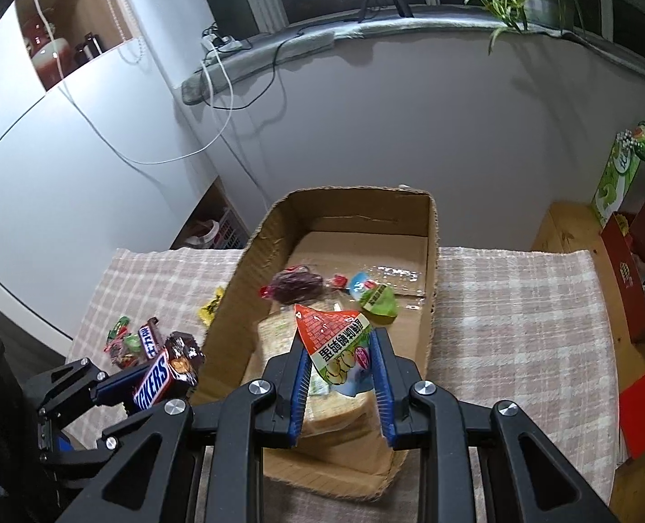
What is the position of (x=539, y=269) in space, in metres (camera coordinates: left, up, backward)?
(-0.220, -0.008, -0.221)

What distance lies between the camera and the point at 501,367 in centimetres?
18.6

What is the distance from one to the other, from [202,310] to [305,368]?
25.5 cm

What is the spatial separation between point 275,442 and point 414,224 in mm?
254

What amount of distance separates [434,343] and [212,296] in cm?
25.6

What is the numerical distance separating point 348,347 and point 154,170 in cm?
67.9

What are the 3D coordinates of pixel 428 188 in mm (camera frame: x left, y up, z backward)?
(-260, 182, -638)

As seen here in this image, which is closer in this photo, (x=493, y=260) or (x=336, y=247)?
(x=493, y=260)

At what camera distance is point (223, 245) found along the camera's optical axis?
87.8 cm

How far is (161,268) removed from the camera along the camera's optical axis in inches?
15.23

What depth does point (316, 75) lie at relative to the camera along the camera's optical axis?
1.582 ft

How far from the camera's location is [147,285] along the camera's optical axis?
0.38 m

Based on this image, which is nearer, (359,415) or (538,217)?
(359,415)

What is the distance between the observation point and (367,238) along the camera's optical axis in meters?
0.30

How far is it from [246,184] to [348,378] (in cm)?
78.6

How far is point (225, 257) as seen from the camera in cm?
36.1

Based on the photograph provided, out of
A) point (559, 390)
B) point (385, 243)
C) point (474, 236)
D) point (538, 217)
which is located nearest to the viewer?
point (559, 390)

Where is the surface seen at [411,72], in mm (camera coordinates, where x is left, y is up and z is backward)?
(-166, 365, -425)

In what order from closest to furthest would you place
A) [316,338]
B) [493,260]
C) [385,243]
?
[316,338] < [493,260] < [385,243]

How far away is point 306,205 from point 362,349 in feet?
0.73

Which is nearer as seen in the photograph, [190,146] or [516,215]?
[516,215]

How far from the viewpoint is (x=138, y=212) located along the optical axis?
1.774ft

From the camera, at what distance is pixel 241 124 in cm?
62.5
